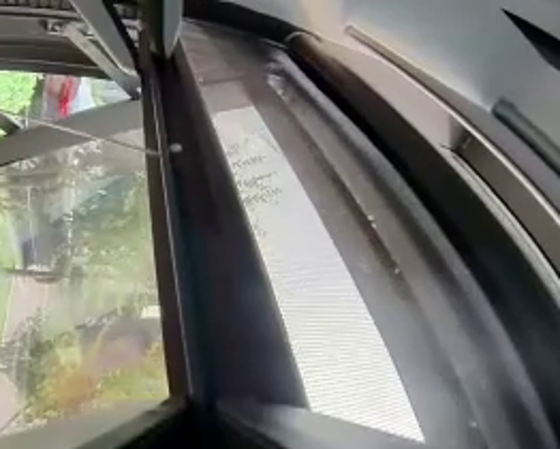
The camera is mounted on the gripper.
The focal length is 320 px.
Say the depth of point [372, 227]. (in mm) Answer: 315mm
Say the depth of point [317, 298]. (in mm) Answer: 312mm
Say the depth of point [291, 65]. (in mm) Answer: 474mm
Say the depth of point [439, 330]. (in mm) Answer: 244mm
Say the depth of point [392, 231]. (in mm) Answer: 299mm
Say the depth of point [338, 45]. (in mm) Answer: 548mm
